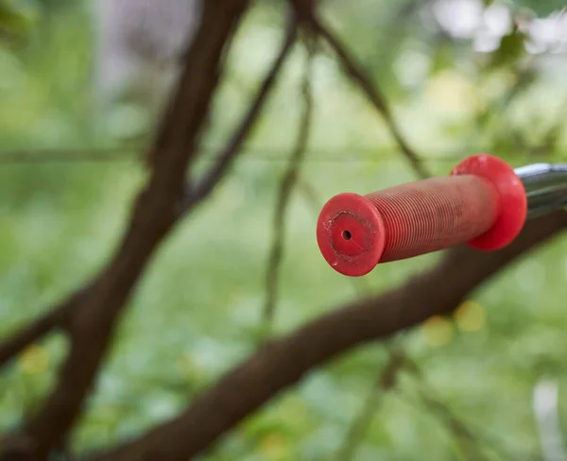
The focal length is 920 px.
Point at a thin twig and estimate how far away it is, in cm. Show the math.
Position in the image: (283, 200)
Edge pixels: (264, 331), (312, 53)
Size in the image = sqrt((312 - 264)**2 + (331 - 53)**2) = 282 px
Actual size ~ 26.4 cm
Distance = focal length * actual size / size in the image = 920 * 26.4 / 282 = 86.1 cm
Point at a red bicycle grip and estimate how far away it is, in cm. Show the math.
Position in the image: (424, 216)
Edge pixels: (318, 243), (524, 192)
Size in the image = sqrt((524 - 318)**2 + (243 - 192)**2) = 212 px
Actual size ~ 10.3 cm
Distance = focal length * actual size / size in the image = 920 * 10.3 / 212 = 44.7 cm
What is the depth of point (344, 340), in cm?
88.1
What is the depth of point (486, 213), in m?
0.475
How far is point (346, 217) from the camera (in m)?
0.412
